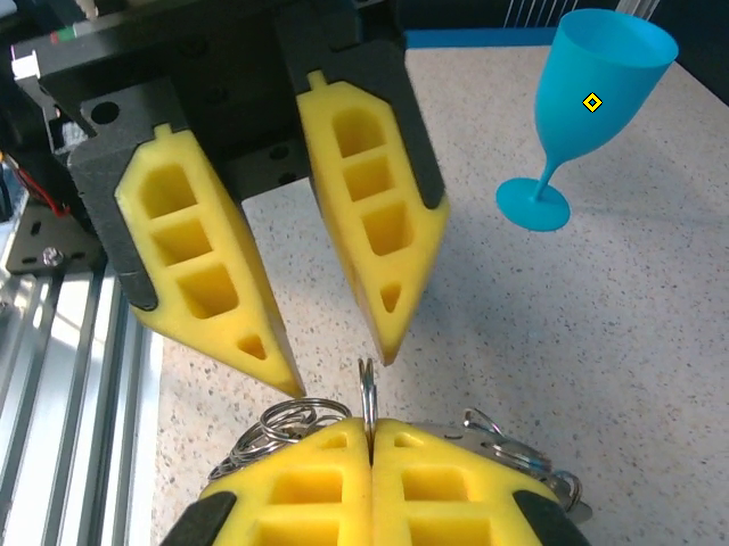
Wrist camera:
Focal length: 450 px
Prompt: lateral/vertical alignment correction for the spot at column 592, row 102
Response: 0.159m to the right, 0.045m up

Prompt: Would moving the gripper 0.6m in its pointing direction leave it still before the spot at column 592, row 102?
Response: No

